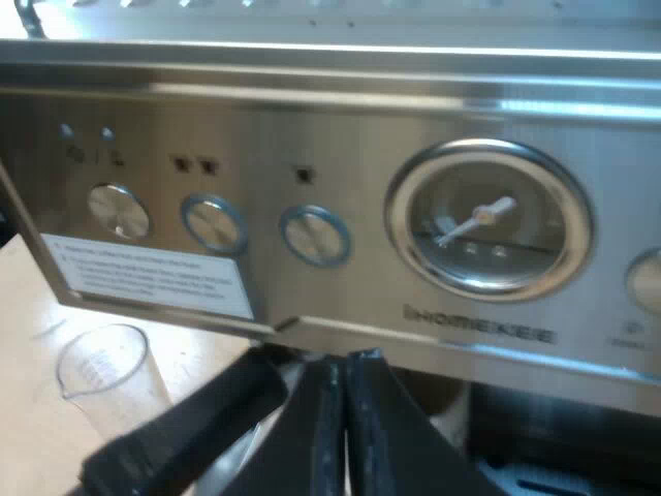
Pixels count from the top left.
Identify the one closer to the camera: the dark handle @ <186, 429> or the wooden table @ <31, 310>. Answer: The dark handle
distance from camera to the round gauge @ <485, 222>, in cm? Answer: 15.5 cm
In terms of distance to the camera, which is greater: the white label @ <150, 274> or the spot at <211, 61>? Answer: The white label @ <150, 274>
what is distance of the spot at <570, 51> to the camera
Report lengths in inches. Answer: 5.1 in
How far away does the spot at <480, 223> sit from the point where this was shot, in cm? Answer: 15.6 cm
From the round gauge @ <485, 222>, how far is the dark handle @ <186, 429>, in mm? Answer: 129 mm
